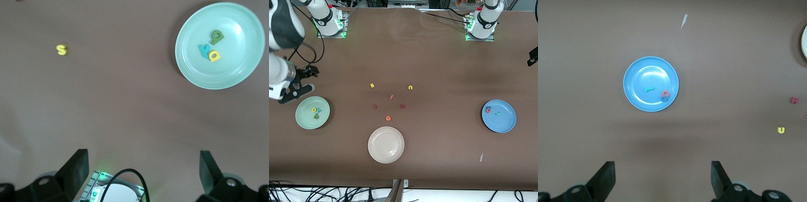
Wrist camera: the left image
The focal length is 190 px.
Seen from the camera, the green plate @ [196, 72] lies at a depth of 47.0 centimeters.
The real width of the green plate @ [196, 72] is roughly 19.7 centimeters.
